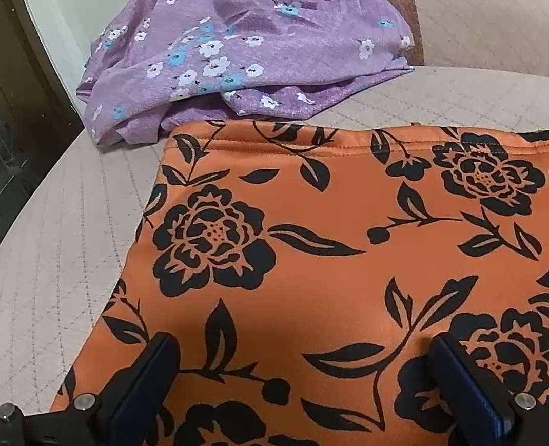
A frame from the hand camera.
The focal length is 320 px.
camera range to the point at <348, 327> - 12.1 cm
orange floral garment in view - true
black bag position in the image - black bag not found
